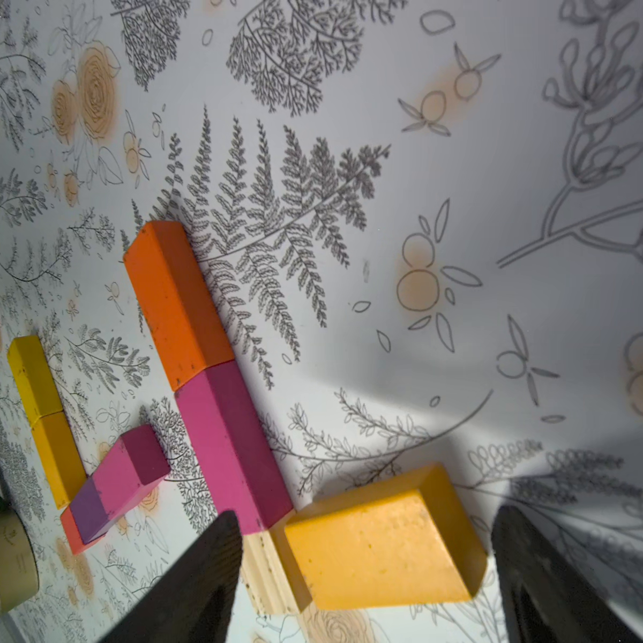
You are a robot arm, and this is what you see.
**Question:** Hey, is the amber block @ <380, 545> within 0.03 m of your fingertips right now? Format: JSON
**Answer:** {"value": true}

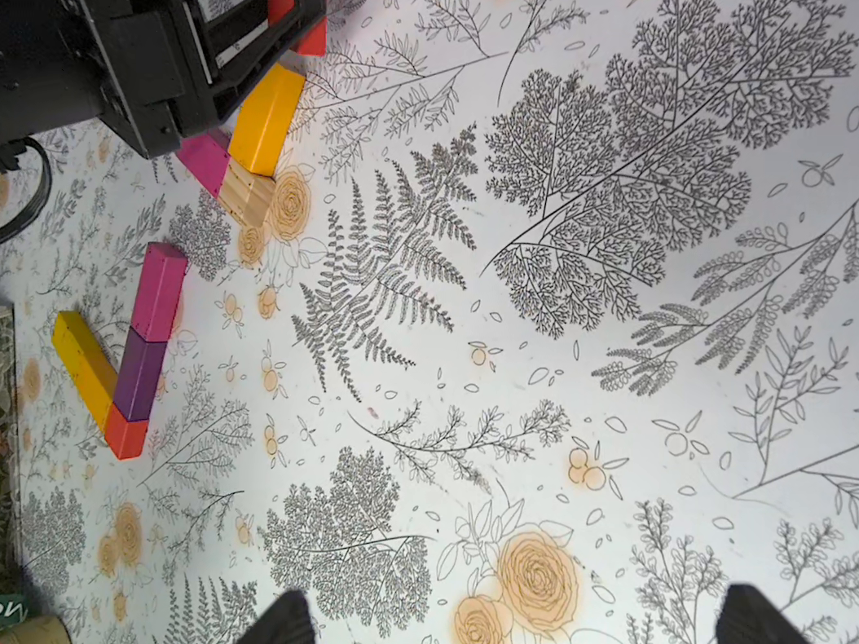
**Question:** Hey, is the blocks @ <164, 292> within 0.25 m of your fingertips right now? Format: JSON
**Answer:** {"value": false}

